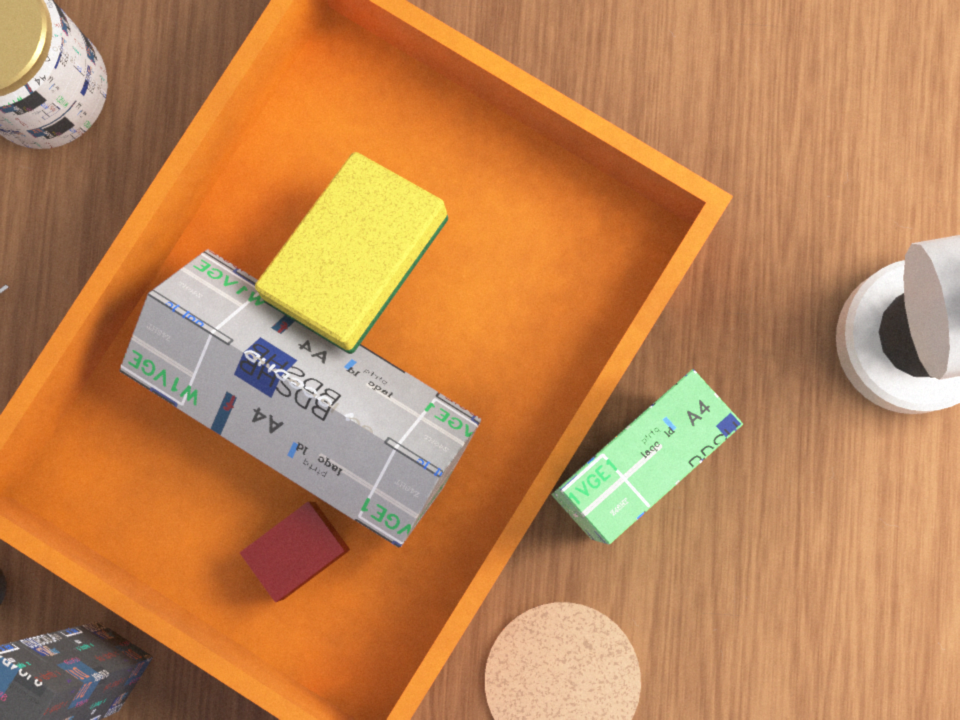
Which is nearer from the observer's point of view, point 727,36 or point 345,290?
point 345,290

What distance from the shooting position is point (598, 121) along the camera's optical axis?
35.57 inches

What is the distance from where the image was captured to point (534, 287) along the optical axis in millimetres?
967

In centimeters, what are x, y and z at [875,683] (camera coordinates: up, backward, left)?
(-20.1, -93.8, -24.6)

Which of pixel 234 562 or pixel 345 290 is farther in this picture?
pixel 234 562

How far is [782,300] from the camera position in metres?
0.965

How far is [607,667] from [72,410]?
1.235 feet

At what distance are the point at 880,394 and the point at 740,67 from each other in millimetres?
232

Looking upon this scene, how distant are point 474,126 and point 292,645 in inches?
13.82

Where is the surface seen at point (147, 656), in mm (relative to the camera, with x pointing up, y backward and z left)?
(-185, -942, 207)

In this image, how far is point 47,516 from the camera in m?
0.959

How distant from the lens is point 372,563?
3.120ft

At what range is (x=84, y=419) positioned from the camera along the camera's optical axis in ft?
3.167

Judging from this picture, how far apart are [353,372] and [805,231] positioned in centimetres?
30.6

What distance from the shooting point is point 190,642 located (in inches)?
34.54

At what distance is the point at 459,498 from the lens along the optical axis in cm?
95.4
